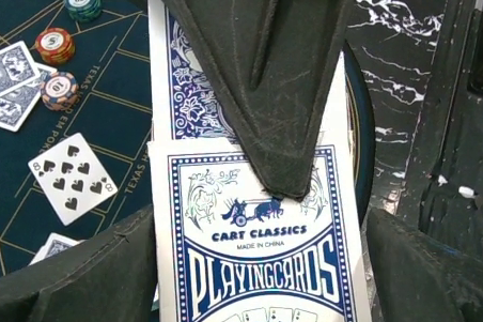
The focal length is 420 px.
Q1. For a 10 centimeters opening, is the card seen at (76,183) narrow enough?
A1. Yes

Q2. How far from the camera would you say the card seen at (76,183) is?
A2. About 44.4 centimeters

